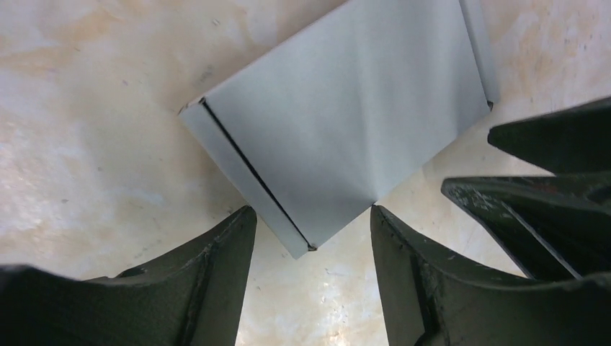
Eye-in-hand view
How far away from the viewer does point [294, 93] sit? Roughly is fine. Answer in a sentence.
Point [294, 93] sits 12 cm from the camera.

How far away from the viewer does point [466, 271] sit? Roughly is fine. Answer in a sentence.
Point [466, 271] sits 7 cm from the camera.

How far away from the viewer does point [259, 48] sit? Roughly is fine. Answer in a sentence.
Point [259, 48] sits 13 cm from the camera.

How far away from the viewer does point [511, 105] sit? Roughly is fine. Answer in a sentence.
Point [511, 105] sits 20 cm from the camera.

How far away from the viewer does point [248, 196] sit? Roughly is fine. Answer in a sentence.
Point [248, 196] sits 12 cm from the camera.

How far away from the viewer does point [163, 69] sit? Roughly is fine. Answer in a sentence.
Point [163, 69] sits 12 cm from the camera.

